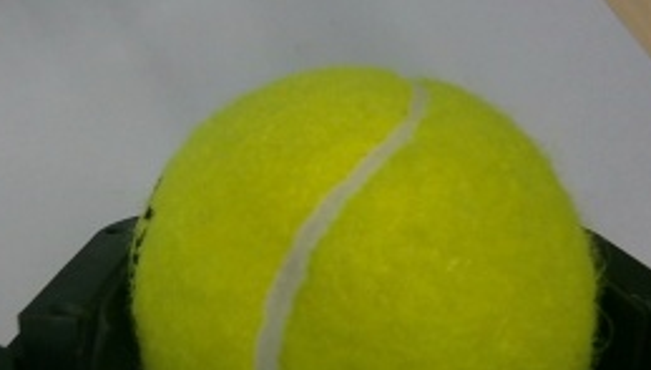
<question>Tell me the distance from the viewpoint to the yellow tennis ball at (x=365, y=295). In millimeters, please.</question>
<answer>56 mm.</answer>
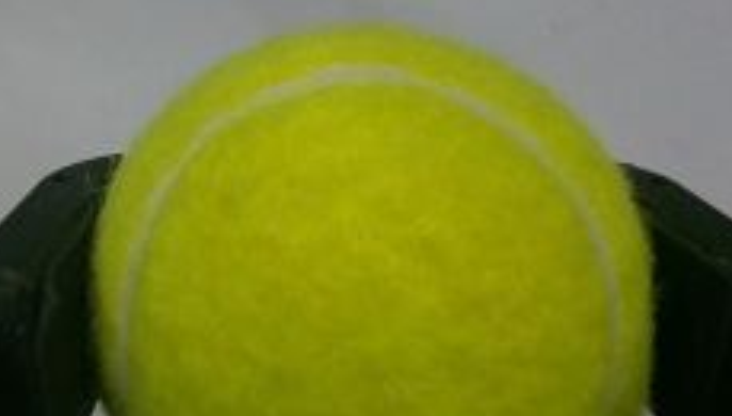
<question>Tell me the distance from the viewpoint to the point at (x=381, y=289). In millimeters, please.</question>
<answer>62 mm.</answer>
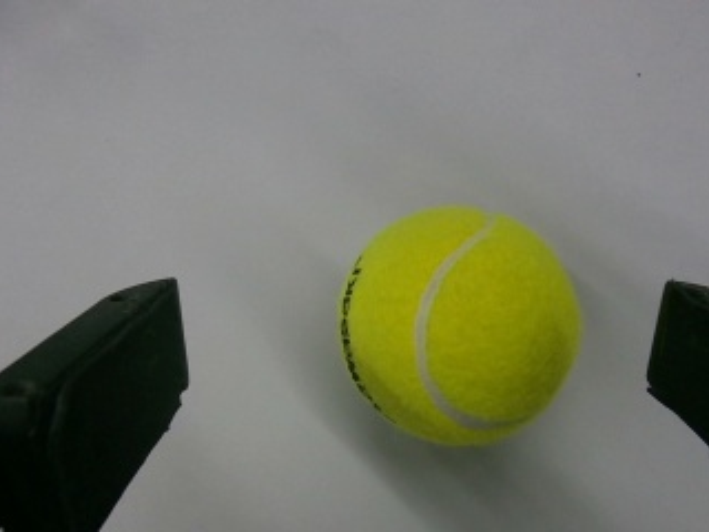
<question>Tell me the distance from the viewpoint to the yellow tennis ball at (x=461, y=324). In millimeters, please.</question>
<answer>106 mm.</answer>
